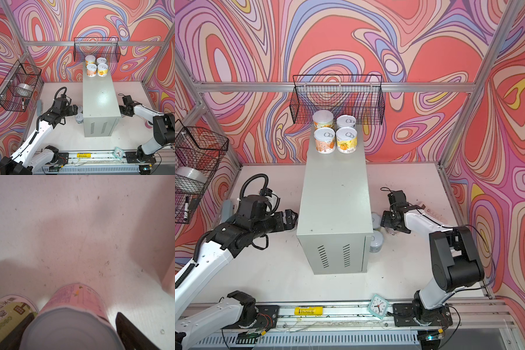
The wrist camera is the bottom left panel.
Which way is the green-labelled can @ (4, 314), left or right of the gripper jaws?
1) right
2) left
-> 2
